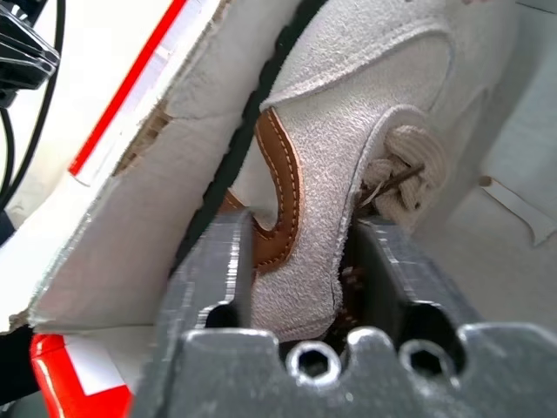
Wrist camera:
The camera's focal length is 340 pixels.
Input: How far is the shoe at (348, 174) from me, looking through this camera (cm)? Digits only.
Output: 8.6
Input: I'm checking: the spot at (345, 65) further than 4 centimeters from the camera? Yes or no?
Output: Yes
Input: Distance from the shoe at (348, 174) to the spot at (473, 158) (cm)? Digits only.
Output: 5.6
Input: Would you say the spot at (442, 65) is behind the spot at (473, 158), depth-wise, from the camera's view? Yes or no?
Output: No
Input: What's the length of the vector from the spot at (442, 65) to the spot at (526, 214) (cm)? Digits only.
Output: 5.4
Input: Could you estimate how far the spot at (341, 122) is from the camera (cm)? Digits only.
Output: 8.7
